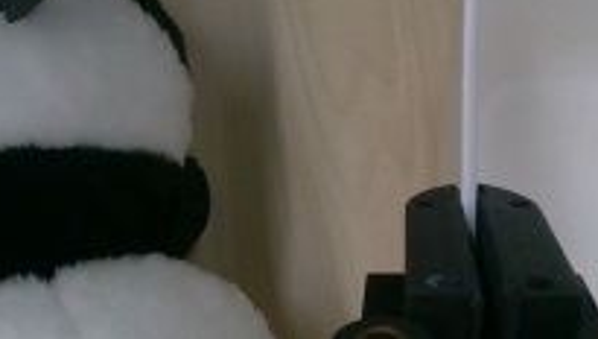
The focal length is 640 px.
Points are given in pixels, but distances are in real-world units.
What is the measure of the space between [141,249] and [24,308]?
3.4 centimetres

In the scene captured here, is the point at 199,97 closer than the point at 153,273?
No

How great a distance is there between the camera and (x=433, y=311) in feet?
0.239

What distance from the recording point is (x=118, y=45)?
0.591ft

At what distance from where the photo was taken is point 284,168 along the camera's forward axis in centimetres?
25.7

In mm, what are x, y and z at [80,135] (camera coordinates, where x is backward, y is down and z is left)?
(-167, -8, 53)

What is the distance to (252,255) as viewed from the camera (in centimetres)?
24.9

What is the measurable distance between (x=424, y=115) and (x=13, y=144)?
0.504 feet

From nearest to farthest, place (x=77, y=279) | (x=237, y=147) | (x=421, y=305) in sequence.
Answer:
(x=421, y=305)
(x=77, y=279)
(x=237, y=147)

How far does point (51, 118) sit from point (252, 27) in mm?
131

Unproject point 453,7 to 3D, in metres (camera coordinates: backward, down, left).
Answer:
(-0.269, -0.070, -0.067)

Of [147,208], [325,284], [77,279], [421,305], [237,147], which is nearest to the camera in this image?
[421,305]

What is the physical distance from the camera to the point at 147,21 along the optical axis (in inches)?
7.55

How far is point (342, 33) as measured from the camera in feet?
0.892

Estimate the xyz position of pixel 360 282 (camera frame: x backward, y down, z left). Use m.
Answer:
(-0.240, 0.043, -0.024)

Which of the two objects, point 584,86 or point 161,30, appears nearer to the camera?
point 161,30

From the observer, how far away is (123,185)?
173mm

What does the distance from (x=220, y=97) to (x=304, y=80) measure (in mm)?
35

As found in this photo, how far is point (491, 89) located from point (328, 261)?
3.76 inches

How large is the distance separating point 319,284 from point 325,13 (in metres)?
0.116

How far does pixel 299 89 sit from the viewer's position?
0.267 metres

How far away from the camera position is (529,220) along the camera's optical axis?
0.290 feet

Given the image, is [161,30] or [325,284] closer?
[161,30]
